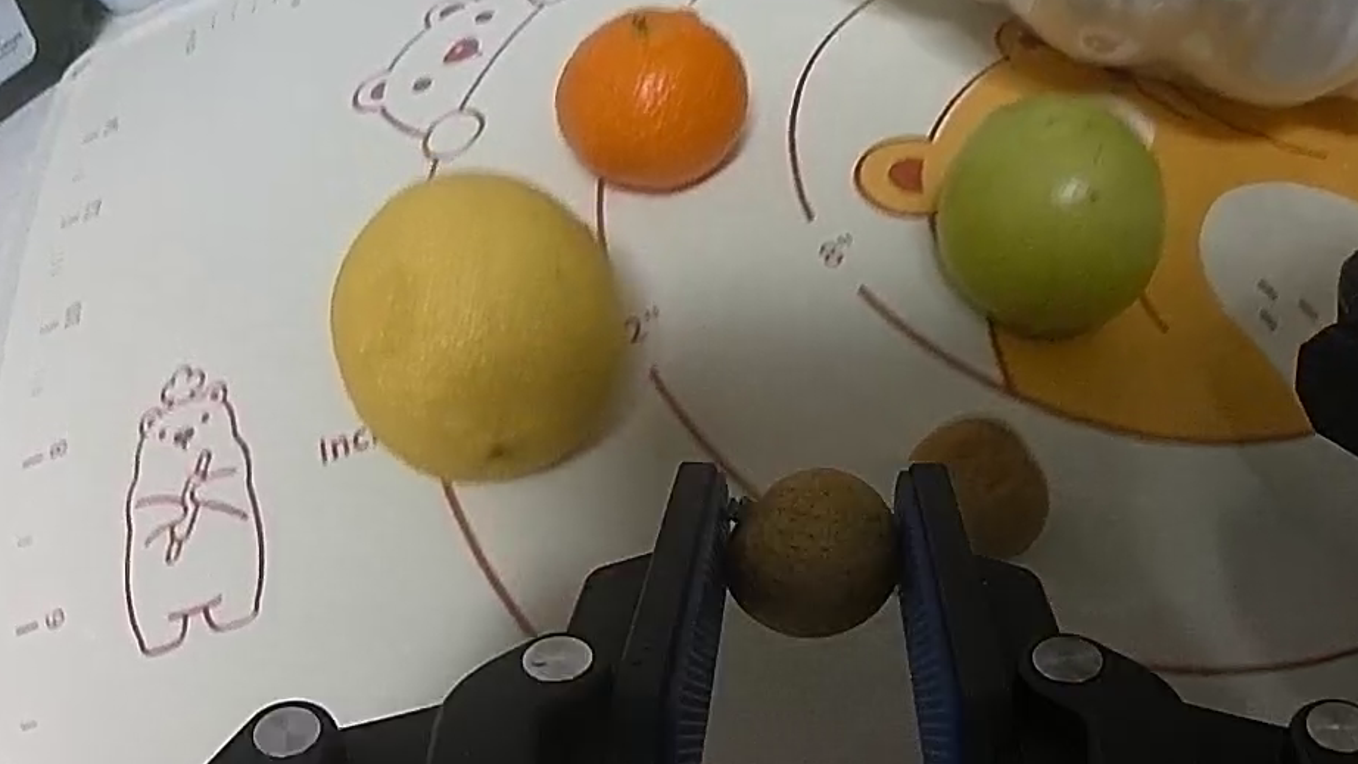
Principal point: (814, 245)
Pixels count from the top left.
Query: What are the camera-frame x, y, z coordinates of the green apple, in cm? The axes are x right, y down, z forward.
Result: (4.6, -1.1, 16.7)
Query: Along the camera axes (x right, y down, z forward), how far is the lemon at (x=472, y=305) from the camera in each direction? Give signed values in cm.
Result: (-5.4, 0.7, 13.7)
